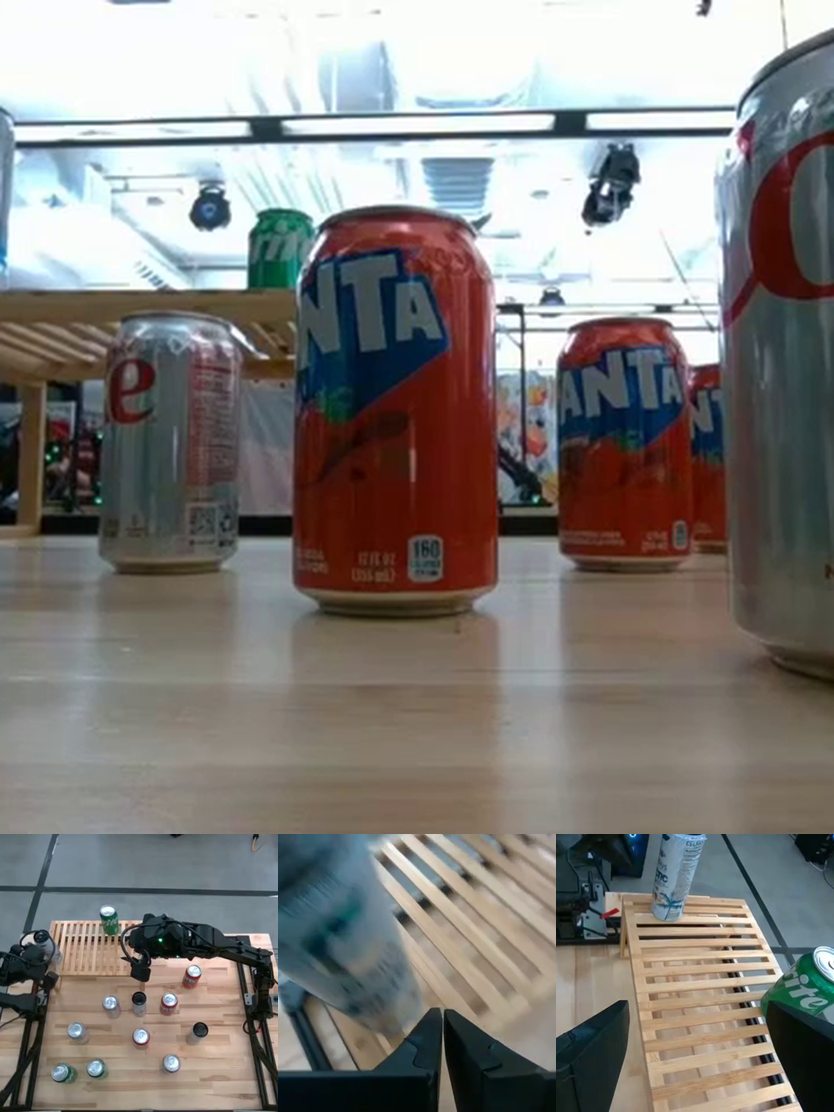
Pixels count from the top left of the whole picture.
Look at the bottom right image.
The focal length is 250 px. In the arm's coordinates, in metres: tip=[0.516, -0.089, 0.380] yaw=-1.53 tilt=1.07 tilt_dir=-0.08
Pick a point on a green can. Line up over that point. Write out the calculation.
Green can: pixel (815, 989)
Going straight down, the gripper lands at: (650, 1111)
Offset right in the image ~ 0.164 m
Offset up in the image ~ 0.108 m
Image right, in the arm's axes = (cos(yaw), sin(yaw)) = (cos(-1.53), sin(-1.53)) = (0.041, -0.999)
Image up, in the arm's axes = (-sin(yaw), cos(yaw)) = (0.999, 0.041)
Move = offset right * image right + offset up * image up = 0.164 * (0.041, -0.999) + 0.108 * (0.999, 0.041) = (0.115, -0.159) m
Goal = tip + move = (0.516, -0.089) + (0.115, -0.159) = (0.631, -0.248) m
Length of the move = sqrt(0.115**2 + (-0.159)**2) = 0.196 m
Lined up before the move (within 0.02 m)? 0.196 >= 0.02, so no
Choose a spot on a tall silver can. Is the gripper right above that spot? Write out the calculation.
Tall silver can: pixel (675, 869)
Going straight down, the gripper lands at: (650, 1111)
Offset right in the image ~ -0.001 m
Offset up in the image ~ 0.279 m
Image right, in the arm's axes = (cos(yaw), sin(yaw)) = (cos(-1.53), sin(-1.53)) = (0.041, -0.999)
Image up, in the arm's axes = (-sin(yaw), cos(yaw)) = (0.999, 0.041)
Move = offset right * image right + offset up * image up = -0.001 * (0.041, -0.999) + 0.279 * (0.999, 0.041) = (0.279, 0.012) m
Goal = tip + move = (0.516, -0.089) + (0.279, 0.012) = (0.795, -0.077) m
Length of the move = sqrt(0.279**2 + 0.012**2) = 0.279 m
Lined up (within 0.02 m)? 0.279 >= 0.02, so no
